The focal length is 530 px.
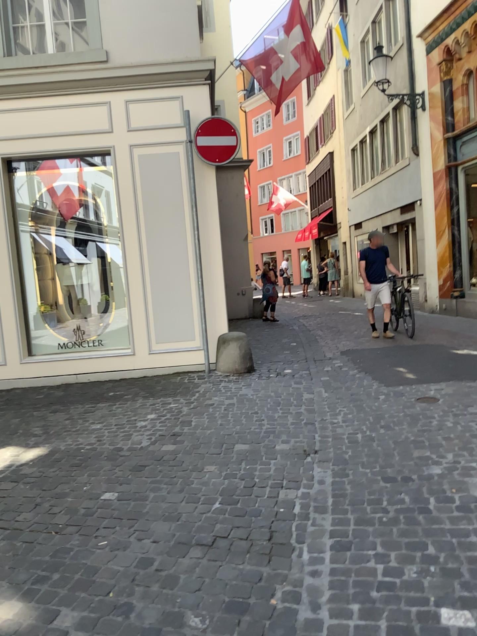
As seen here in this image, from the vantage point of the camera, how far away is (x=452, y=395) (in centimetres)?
450

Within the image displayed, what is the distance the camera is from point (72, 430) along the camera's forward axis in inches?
174

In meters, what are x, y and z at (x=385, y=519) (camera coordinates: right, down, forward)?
(0.74, 1.03, 2.66)

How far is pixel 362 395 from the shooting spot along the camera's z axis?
16.1 ft

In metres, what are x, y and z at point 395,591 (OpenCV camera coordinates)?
(0.62, 1.10, 2.11)

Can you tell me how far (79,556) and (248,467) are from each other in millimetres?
1265

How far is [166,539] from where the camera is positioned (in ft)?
8.63

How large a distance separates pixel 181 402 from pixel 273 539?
2.53 metres

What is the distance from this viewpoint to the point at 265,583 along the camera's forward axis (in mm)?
2230

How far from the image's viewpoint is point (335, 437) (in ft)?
12.8

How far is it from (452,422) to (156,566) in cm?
247

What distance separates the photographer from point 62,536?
271 centimetres

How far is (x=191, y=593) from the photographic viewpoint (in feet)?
7.19

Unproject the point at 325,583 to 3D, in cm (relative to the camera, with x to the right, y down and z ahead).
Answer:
(36, 112, 220)

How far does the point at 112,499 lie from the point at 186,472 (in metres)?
0.53

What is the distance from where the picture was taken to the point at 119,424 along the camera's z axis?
14.6 feet

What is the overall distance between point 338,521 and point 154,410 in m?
2.49
